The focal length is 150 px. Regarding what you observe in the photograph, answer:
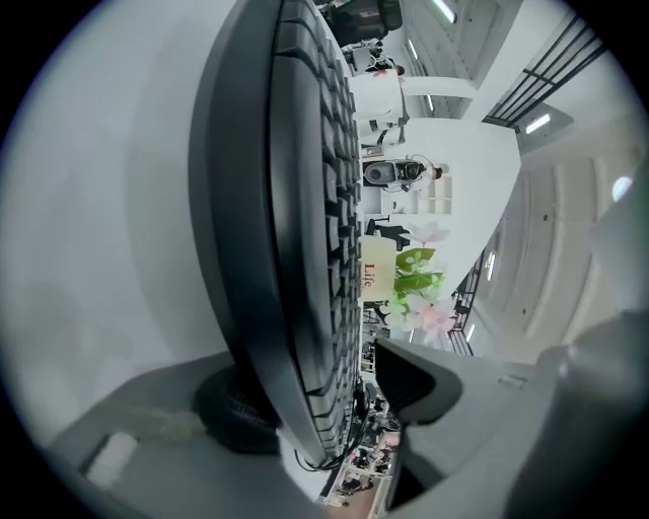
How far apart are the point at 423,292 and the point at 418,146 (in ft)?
10.37

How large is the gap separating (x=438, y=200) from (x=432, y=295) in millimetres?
2961

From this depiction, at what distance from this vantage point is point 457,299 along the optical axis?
376.1cm

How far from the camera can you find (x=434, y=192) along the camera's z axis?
2.22 meters

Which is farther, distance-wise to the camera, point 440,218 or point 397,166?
point 440,218

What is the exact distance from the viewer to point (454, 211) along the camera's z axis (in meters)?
2.21

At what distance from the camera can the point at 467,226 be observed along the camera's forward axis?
219.3 cm

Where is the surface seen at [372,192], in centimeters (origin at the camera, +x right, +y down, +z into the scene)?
(85.2, -139.9, 276.0)

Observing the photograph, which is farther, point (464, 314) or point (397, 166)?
point (464, 314)

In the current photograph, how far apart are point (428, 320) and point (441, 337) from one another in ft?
16.33

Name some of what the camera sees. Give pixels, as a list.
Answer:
- keyboard [294,203]

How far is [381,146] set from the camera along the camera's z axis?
2222 millimetres

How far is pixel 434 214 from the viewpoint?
237.5 cm

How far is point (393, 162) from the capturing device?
175.3 centimetres

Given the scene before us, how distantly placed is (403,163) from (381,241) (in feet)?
7.15

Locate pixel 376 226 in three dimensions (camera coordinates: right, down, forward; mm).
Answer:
(896, -699, 2752)

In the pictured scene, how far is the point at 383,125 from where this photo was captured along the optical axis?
5.100 feet

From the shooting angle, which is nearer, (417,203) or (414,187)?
(414,187)
